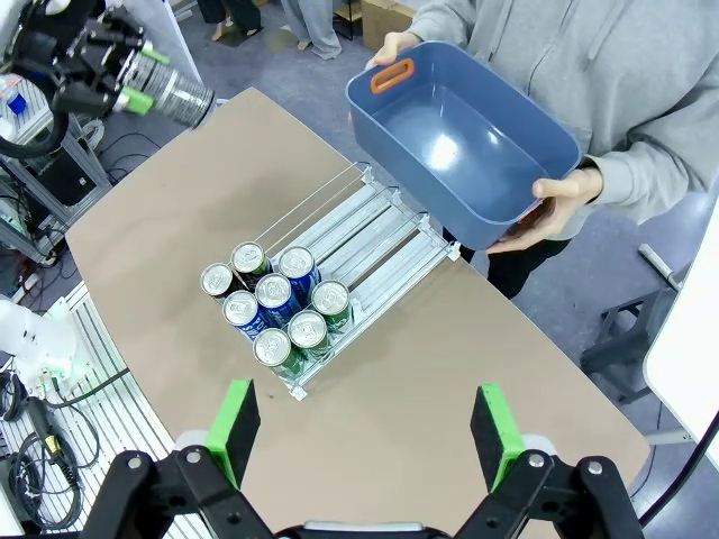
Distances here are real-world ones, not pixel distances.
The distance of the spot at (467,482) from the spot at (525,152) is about 0.514 meters.
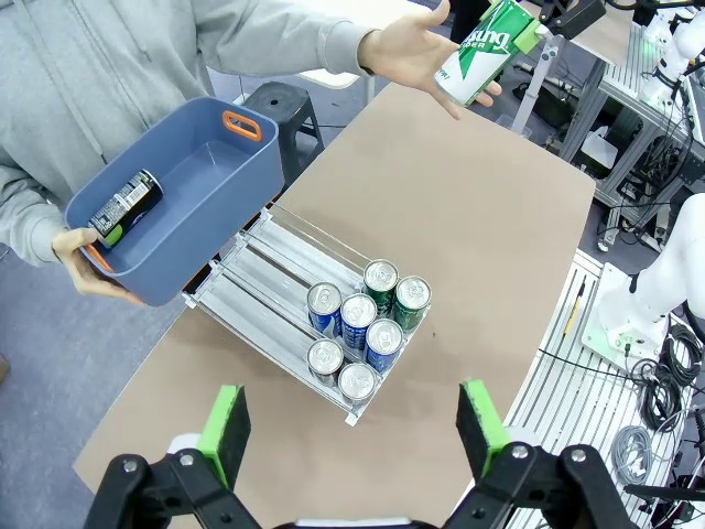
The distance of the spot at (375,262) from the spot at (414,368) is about 0.208 meters.
